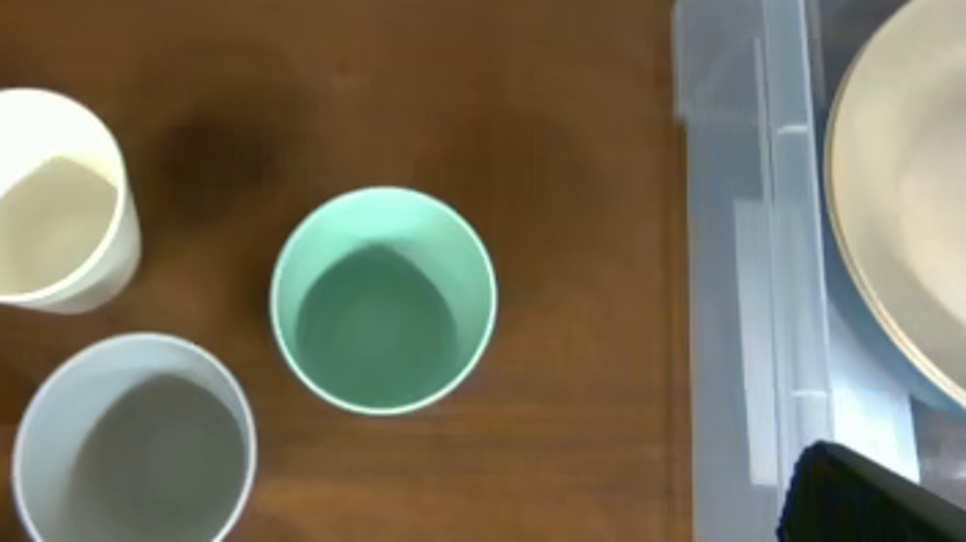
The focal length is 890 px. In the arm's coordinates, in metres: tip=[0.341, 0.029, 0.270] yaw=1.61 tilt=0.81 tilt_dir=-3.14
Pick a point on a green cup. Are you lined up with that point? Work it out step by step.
Green cup: pixel (384, 280)
Where the gripper would land if it went straight down: (343, 510)
Gap right in the image ≈ 0.017 m
Gap up in the image ≈ 0.093 m
Image right, in the arm's axes = (cos(yaw), sin(yaw)) = (cos(1.61), sin(1.61)) = (-0.039, 0.999)
Image up, in the arm's axes = (-sin(yaw), cos(yaw)) = (-0.999, -0.039)
Move = gap right · image right + gap up · image up = 0.017 · (-0.039, 0.999) + 0.093 · (-0.999, -0.039) = (-0.094, 0.013) m
Target = tip + move = (0.341, 0.029) + (-0.094, 0.013) = (0.247, 0.042) m
Distance to move = √((-0.094)² + 0.013²) = 0.095 m
Lined up (within 0.02 m)? 0.095 ≥ 0.02, so no
